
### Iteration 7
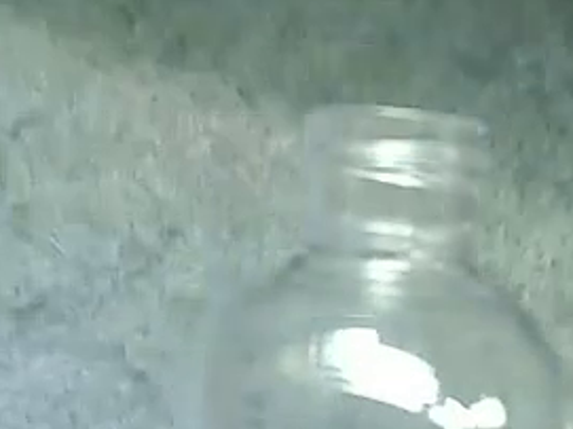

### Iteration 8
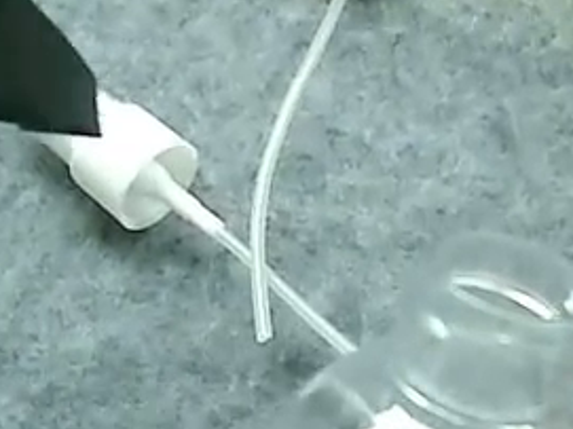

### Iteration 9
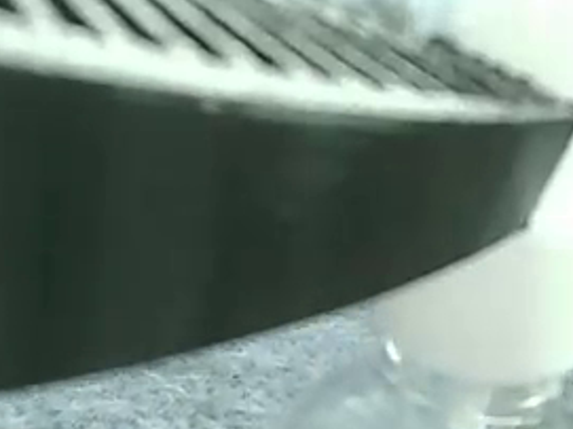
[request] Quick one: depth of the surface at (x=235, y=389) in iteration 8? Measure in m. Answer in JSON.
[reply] {"result_m": 0.204}
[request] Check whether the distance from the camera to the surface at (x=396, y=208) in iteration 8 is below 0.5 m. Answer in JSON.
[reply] {"result": true}

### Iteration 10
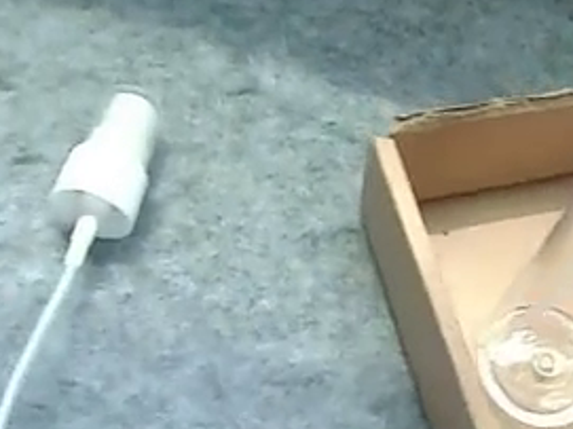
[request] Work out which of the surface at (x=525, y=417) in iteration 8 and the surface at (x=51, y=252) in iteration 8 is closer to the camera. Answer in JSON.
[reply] {"result": "surface at (x=525, y=417) in iteration 8"}
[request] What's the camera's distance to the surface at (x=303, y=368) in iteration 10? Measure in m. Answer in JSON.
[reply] {"result_m": 0.265}
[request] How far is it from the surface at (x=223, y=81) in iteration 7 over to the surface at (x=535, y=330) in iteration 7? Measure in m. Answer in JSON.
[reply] {"result_m": 0.105}
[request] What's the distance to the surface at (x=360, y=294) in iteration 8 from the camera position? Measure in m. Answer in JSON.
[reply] {"result_m": 0.210}
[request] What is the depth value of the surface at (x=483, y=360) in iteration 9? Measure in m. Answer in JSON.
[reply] {"result_m": 0.093}
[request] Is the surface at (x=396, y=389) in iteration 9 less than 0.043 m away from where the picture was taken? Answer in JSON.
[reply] {"result": false}
